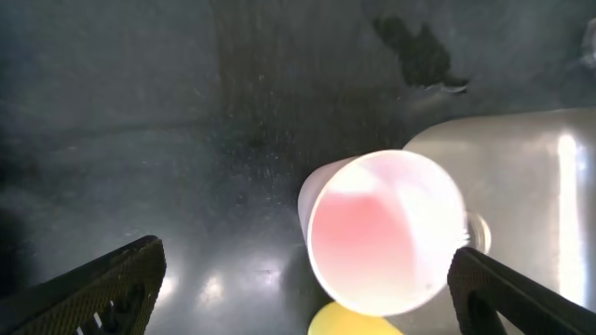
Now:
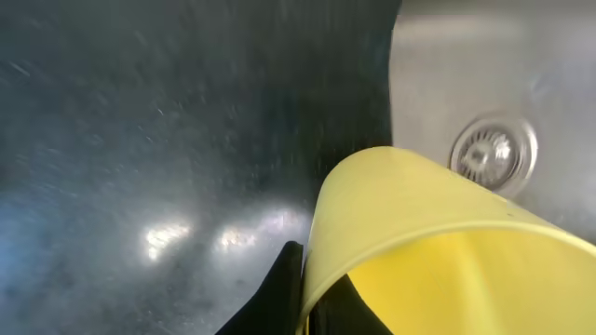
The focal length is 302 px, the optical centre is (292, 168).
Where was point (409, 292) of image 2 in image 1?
out of view
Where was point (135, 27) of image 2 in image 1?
[202, 204]
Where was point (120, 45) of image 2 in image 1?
[192, 216]
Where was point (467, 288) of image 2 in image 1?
out of view
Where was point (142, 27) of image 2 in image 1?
[207, 204]
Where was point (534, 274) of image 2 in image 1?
out of view
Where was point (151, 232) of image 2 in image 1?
out of view
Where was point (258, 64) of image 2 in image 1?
[280, 223]
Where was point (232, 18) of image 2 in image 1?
[265, 196]
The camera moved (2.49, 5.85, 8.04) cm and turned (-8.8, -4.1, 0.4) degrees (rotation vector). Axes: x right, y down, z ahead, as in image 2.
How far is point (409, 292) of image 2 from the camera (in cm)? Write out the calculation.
Same point in image 1: out of view, so can't triangulate
Depth ≈ 13.6 cm
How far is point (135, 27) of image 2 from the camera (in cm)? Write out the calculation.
Same point in image 1: (202, 204)
Lens distortion: small
With the camera's turn undone = (202, 204) rotated by (8.8, 4.1, -0.4) degrees = (226, 158)
Shift in y = 158 - 27 = 131 px
Pixels from centre = 158 - 168 = -10 px
Depth = (focal length * move down - pixels from centre * move ahead) / shift = (302 * 5.85 - (-10) * 8.04) / 131 = (1766.7 - (-80.4)) / 131 = 1847.1 / 131 = 14.1 cm
